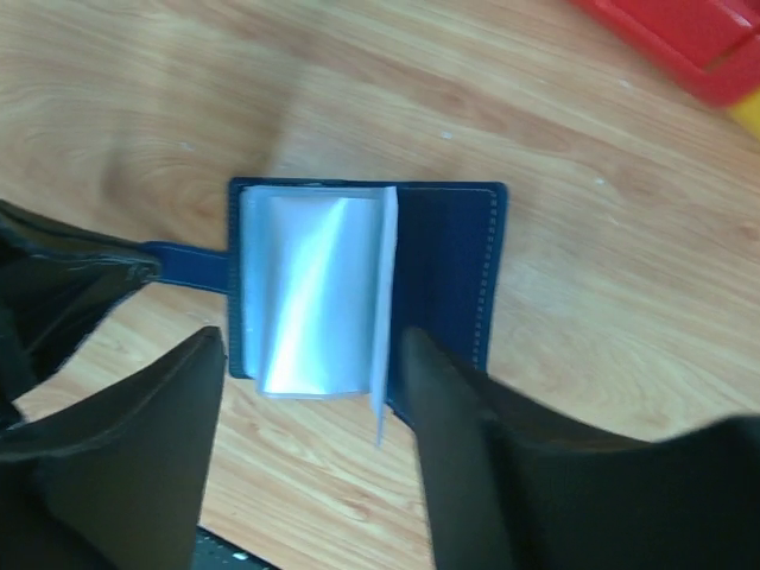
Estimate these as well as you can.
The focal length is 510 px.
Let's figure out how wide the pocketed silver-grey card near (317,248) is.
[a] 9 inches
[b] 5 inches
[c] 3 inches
c

